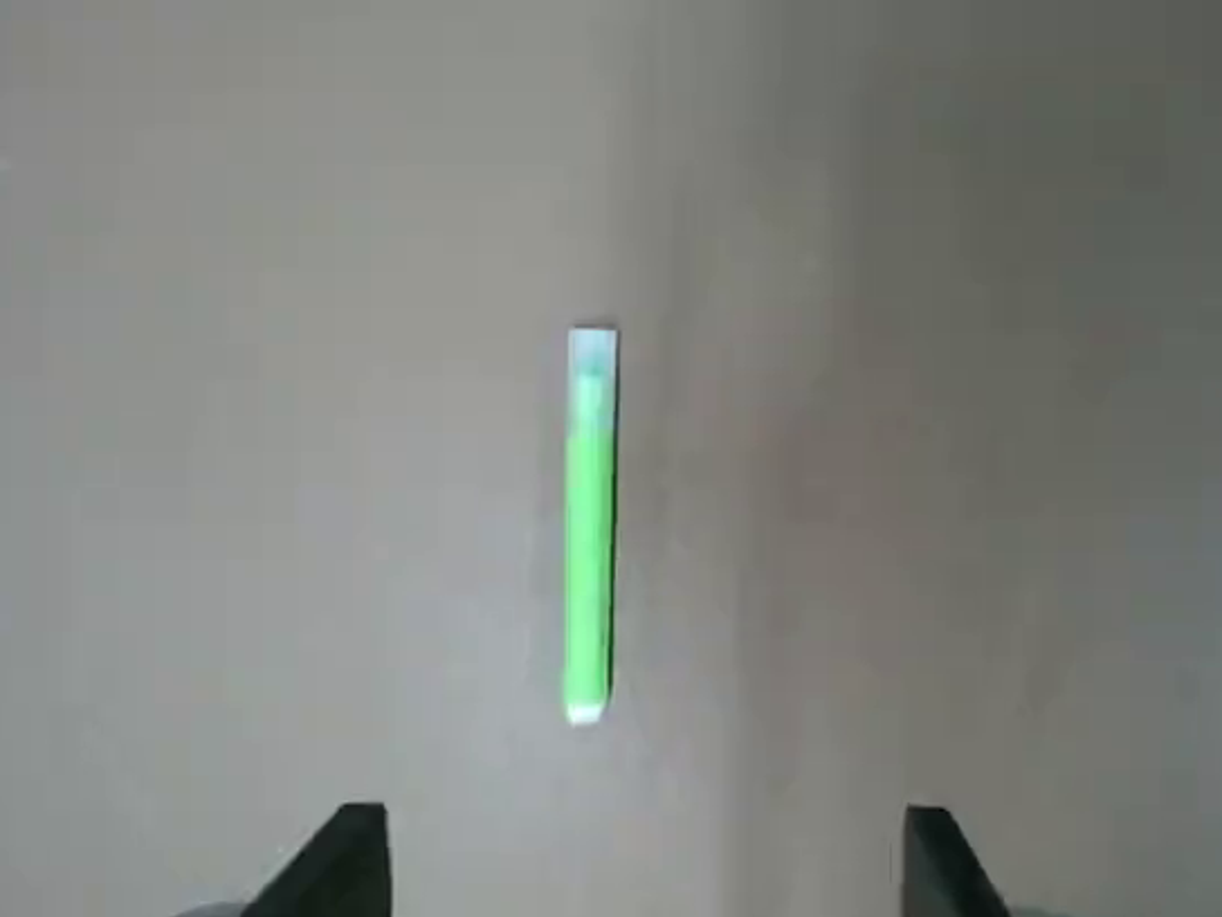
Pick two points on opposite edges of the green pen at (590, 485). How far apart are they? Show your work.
Physical span ~ 13.7 cm
Endpoints: (587, 725), (593, 327)
Apparent span = sqrt((593 - 587)**2 + (725 - 327)**2) = 398 px
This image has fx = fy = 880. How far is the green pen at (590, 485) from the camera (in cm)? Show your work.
Depth = focal length * physical span / apparent span = 880 * 13.7 / 398 = 30.3 cm
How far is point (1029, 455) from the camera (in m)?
0.286
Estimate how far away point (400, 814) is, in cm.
32.0
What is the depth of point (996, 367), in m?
0.281
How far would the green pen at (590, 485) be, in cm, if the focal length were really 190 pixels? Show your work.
Depth = focal length * physical span / apparent span = 190 * 13.7 / 398 = 6.5 cm
